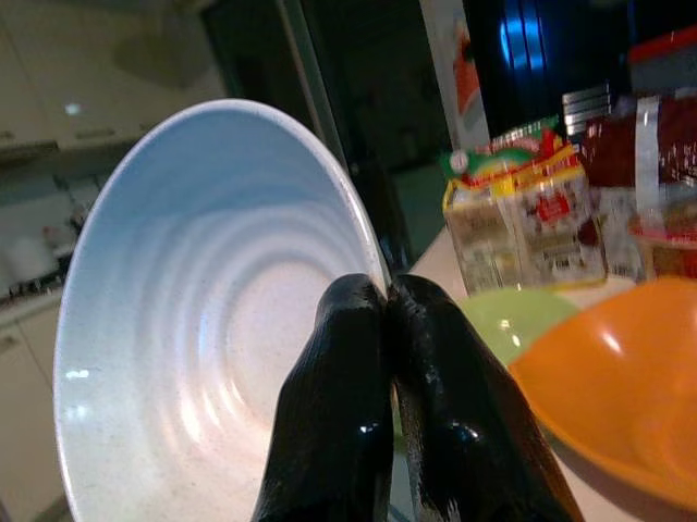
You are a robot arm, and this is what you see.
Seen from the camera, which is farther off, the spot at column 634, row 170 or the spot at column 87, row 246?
The more distant is the spot at column 634, row 170.
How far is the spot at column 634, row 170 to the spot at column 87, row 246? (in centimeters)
Looks like 43.1 cm.
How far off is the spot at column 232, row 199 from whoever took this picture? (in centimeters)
About 16.8 cm.
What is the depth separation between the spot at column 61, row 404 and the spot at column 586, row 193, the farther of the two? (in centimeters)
Depth difference is 25.2 cm.
